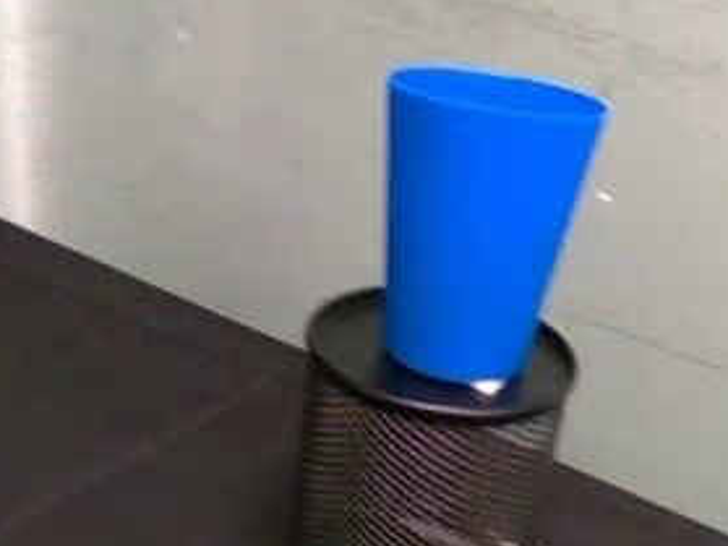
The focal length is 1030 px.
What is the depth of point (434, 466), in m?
0.29
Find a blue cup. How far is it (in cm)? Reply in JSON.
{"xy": [489, 223], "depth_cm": 27.4}
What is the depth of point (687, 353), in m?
0.69
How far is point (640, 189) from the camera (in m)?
0.68
